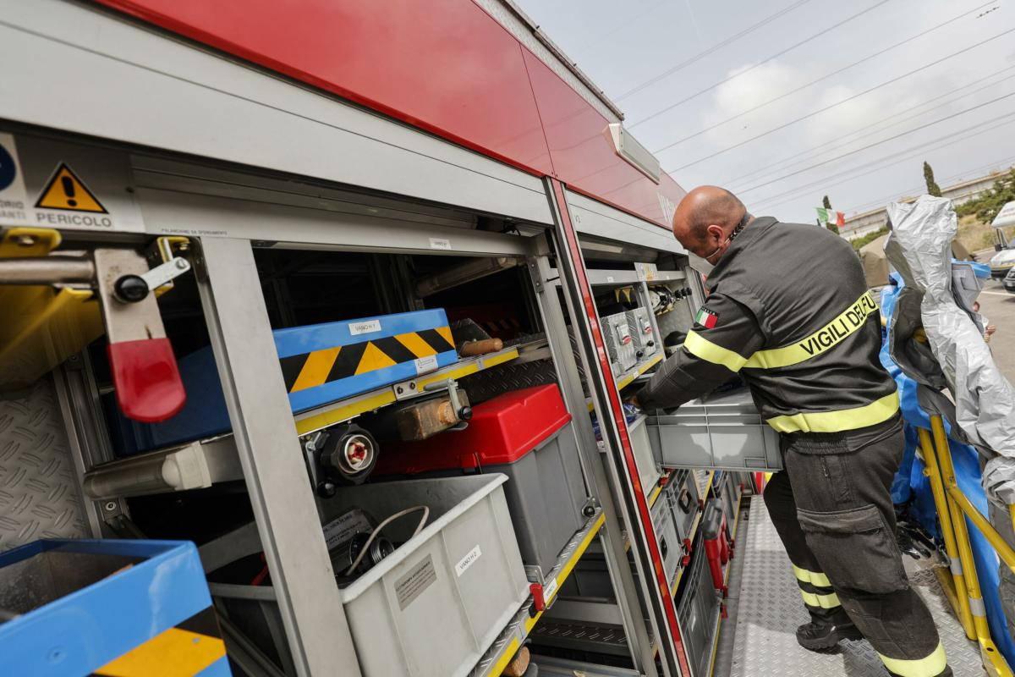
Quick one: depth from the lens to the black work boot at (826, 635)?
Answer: 76.5 in
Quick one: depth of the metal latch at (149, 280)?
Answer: 27.2 in
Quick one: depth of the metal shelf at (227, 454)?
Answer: 31.8 in
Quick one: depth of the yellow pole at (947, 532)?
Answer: 72.0 in
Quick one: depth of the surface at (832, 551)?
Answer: 63.8 in
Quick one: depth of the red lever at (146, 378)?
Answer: 26.5 in
